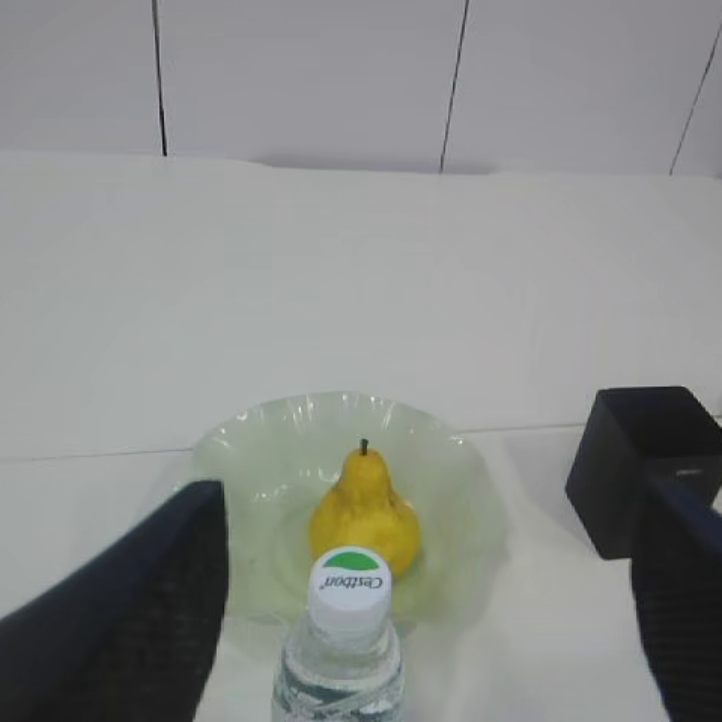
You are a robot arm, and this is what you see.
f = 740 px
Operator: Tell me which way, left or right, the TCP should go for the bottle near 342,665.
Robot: My answer: left.
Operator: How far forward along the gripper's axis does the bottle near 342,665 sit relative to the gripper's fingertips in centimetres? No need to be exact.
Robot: Looks like 12 cm.
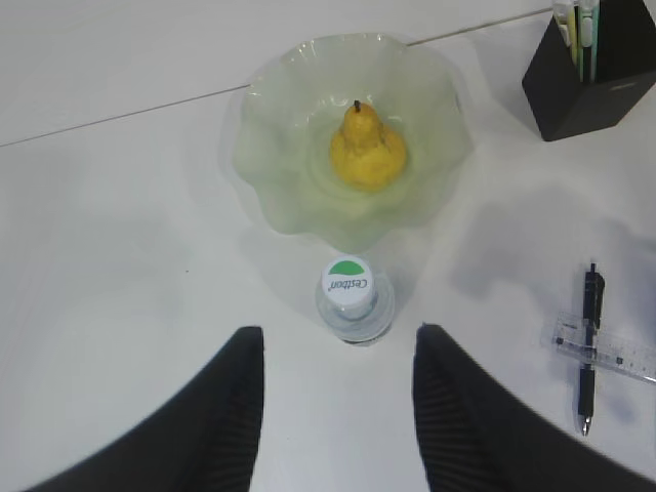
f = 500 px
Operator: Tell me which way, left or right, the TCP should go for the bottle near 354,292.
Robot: My answer: right.
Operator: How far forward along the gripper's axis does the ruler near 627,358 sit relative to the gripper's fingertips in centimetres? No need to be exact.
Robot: Looks like 27 cm.
